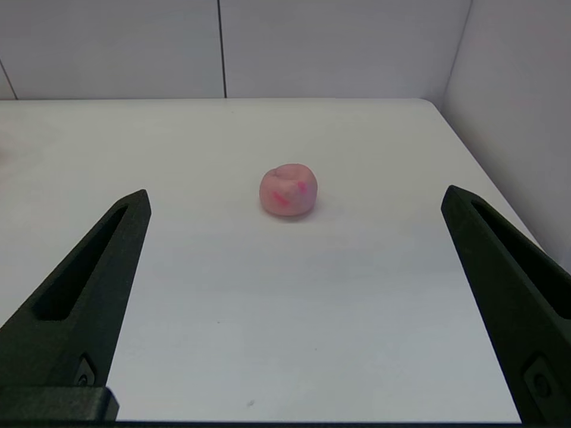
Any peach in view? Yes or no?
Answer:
Yes.
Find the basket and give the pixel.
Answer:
I can't find the basket in this picture.
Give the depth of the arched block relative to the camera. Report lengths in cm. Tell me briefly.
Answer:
I can't tell, because I don't see any arched block.
